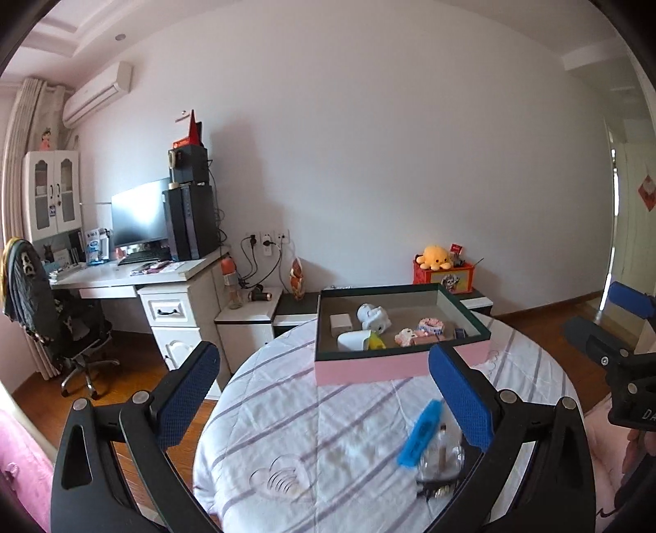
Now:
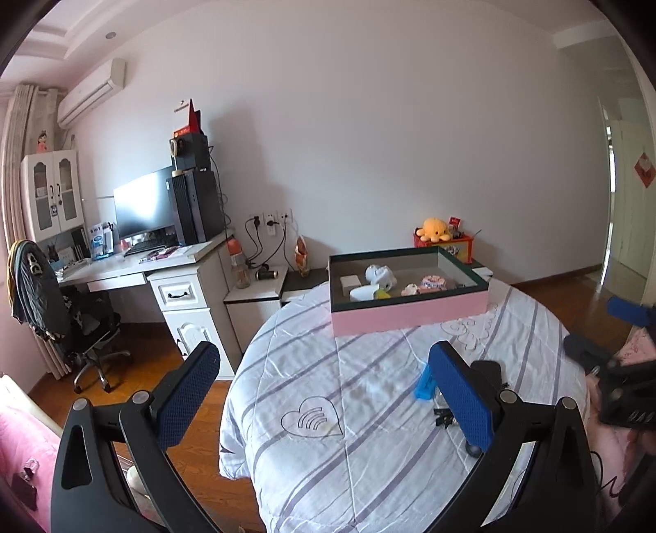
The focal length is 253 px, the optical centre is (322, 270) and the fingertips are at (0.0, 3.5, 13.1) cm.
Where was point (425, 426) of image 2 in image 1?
[405, 498]
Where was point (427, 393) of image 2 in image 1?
[411, 461]
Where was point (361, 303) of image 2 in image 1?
[349, 353]
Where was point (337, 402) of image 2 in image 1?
[311, 464]
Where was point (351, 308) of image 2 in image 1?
[337, 358]
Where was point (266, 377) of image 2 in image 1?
[239, 427]
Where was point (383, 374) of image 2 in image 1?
[365, 435]
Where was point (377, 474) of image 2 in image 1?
out of view
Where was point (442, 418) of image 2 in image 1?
[424, 491]
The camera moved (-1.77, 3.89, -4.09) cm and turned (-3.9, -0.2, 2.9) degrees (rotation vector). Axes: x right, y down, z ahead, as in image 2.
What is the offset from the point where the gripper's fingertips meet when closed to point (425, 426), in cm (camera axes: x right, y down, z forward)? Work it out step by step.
Same point in image 1: (405, 498)
Lens distortion: too large to triangulate
Estimated depth: about 21.3 cm
Right of the camera: about 10.9 cm
Down from the camera: about 16.6 cm
Offset = (right, down, depth) - fingertips = (10.9, 16.6, 21.3) - (0.0, 3.5, 13.1) = (10.9, 13.1, 8.2) cm
Between the fingers? no
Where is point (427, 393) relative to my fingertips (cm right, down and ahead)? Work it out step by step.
Same point in image 1: (411, 461)
Lens distortion: too large to triangulate
Estimated depth: about 24.9 cm
Right of the camera: about 12.1 cm
Down from the camera: about 14.3 cm
Offset = (right, down, depth) - fingertips = (12.1, 14.3, 24.9) - (0.0, 3.5, 13.1) = (12.1, 10.8, 11.8) cm
Between the fingers? no
